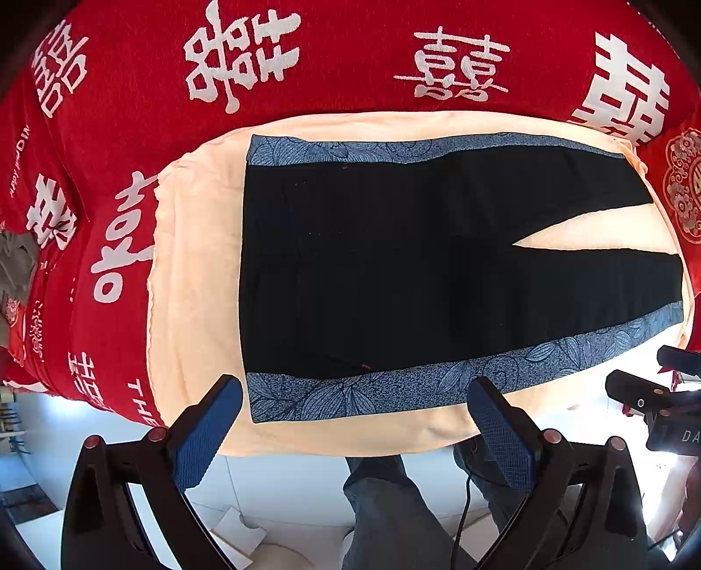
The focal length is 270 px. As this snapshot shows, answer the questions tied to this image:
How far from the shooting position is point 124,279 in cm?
34.0

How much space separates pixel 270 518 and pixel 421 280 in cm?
98.8

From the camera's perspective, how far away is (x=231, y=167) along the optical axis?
0.36 metres

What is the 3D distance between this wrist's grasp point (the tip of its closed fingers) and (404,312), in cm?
16.8

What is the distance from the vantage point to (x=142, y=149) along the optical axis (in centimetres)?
34.1

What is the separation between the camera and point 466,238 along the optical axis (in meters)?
0.30

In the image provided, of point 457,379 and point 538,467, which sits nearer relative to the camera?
point 538,467

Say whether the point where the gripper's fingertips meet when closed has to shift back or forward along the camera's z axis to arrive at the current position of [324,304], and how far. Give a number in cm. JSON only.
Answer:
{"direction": "forward", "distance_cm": 16.0}

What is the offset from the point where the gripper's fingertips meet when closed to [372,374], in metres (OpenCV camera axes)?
(0.023, 0.043, 0.142)

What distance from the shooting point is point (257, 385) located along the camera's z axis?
0.849 ft

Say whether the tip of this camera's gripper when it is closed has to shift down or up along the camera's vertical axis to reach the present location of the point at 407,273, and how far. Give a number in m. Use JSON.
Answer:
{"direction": "up", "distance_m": 0.063}

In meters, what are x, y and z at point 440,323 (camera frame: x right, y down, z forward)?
(0.098, 0.026, 0.282)

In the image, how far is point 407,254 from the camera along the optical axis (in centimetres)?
30.2

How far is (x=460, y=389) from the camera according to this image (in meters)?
0.27

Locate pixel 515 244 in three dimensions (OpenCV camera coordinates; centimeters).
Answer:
(20.4, -6.7, 28.5)

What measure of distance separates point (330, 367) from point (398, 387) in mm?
74

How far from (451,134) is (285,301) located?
348mm

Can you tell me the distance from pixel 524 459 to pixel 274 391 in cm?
24.0

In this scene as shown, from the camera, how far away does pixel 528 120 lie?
1.068 feet

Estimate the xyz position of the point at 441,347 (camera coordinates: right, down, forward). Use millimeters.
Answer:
(99, 53, 278)

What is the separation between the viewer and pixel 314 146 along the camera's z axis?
0.33m

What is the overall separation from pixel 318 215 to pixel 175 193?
0.893 feet

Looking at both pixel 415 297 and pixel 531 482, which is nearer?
pixel 531 482

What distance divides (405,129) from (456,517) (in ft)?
3.85
